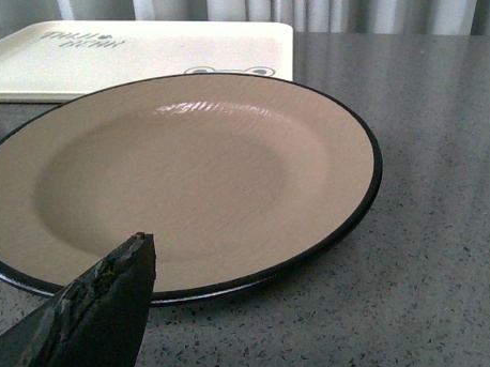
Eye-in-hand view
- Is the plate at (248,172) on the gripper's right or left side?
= left
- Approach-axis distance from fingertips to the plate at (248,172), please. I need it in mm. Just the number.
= 168
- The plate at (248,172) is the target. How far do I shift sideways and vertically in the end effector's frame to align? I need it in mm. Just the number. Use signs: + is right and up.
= [-32, -89]
